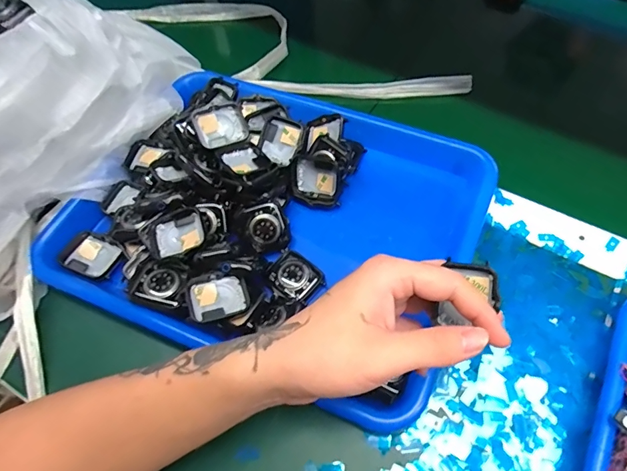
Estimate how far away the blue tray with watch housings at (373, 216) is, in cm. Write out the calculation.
Edges: (49, 221), (431, 393)
Physical span ≈ 35.7 cm
Apparent span = √((431 − 49)² + (393 − 221)²) = 419 px
Focal length ≈ 430 px
Depth = focal length × physical span / apparent span = 430 × 35.7 / 419 = 36.6 cm
